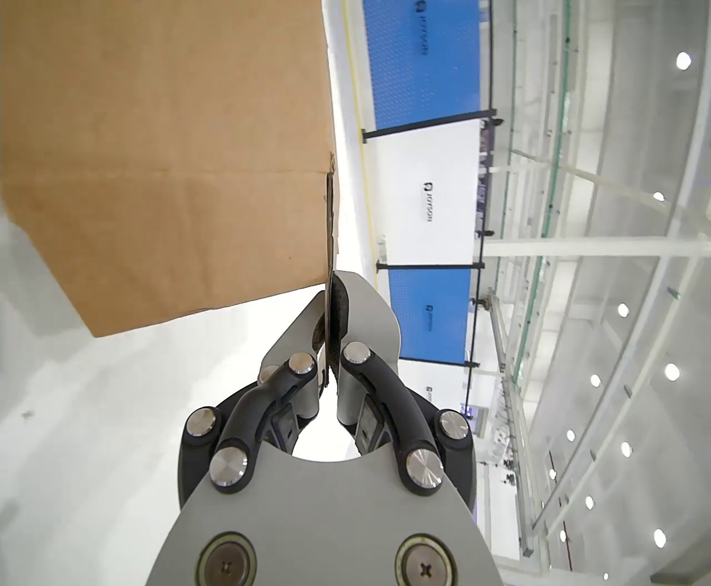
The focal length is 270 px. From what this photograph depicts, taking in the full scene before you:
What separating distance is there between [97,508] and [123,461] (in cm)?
2.5

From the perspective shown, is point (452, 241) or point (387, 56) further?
point (452, 241)

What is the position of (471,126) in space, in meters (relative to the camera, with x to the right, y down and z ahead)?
(1.184, -1.484, 2.377)

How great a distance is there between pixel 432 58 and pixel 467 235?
166.6 centimetres

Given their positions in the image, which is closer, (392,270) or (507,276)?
(392,270)

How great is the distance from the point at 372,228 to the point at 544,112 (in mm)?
3916

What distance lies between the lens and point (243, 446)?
6.1cm

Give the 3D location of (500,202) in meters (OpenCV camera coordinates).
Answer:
(2.736, -1.473, 4.518)

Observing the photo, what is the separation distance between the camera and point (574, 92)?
3746 mm

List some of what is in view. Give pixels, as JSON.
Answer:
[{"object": "flat brown cardboard carton", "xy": [167, 167]}]

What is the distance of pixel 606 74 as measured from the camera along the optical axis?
3.575 meters

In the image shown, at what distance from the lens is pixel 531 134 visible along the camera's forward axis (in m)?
4.238

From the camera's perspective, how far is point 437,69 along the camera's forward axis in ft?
7.213

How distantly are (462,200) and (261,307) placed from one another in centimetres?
293.3

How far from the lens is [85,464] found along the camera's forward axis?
12.9 cm

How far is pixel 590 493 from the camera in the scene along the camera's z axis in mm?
4482

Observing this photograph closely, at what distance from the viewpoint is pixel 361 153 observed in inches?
97.63

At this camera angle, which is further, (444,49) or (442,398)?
(442,398)
